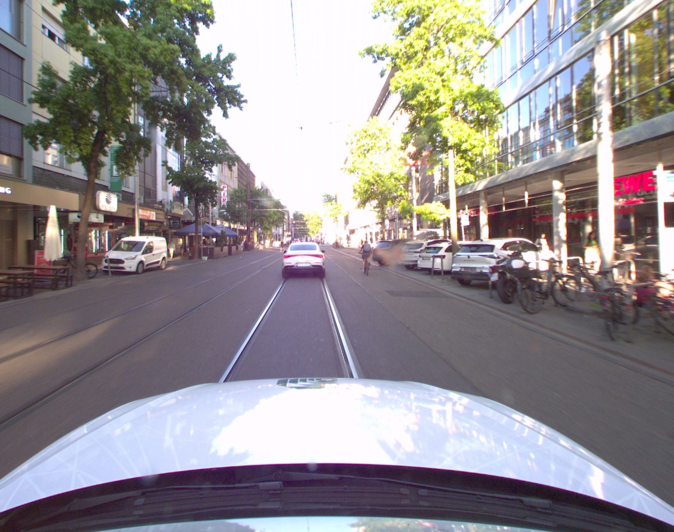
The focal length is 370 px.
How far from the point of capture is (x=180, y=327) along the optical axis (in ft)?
21.8

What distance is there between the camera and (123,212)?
2093 cm

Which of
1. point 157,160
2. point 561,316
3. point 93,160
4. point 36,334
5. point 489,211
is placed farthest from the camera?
point 157,160

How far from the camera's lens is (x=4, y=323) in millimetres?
6764

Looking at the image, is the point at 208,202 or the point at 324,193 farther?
the point at 324,193

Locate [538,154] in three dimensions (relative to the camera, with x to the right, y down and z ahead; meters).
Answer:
(8.10, -4.53, 15.76)

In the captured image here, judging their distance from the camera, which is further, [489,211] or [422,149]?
[489,211]

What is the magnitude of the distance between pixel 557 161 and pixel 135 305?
1507cm

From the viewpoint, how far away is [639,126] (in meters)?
11.0

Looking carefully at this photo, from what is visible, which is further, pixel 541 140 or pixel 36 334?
pixel 541 140

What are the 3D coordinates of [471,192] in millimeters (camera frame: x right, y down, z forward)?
(7564, -4248, 21959)

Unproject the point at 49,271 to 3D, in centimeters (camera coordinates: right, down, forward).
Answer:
(-1093, 21, 1325)

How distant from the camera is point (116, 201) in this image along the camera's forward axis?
64.6ft

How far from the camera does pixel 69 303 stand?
9.19 meters

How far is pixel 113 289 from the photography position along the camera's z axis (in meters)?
12.2

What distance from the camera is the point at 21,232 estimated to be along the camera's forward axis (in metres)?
15.9

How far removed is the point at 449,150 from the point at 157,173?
1026 inches

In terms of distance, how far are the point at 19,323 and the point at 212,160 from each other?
82.2 feet

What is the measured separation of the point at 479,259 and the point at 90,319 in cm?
1085

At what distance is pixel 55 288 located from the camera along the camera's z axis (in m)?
11.7

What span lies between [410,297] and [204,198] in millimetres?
26126

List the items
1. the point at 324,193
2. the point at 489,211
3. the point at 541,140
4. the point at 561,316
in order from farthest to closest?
the point at 324,193 → the point at 489,211 → the point at 541,140 → the point at 561,316

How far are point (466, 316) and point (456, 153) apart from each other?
31.7 feet
